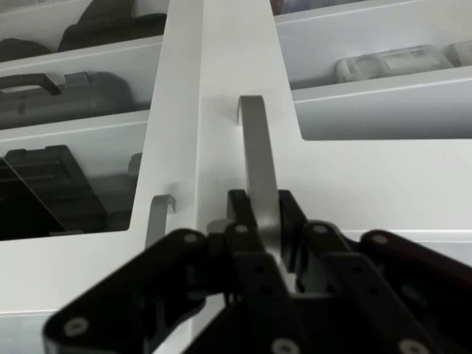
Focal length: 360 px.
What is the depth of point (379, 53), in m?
0.606
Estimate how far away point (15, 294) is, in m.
0.283
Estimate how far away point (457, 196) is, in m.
0.188
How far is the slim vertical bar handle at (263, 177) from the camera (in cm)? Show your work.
True size ≈ 1.3 cm
Edge pixels: (246, 181), (275, 176)
Size in pixels = √((275 - 246)² + (181 - 176)²) = 29 px
Distance = focal length × true size / size in pixels = 360 × 1.3 / 29 = 16.1 cm
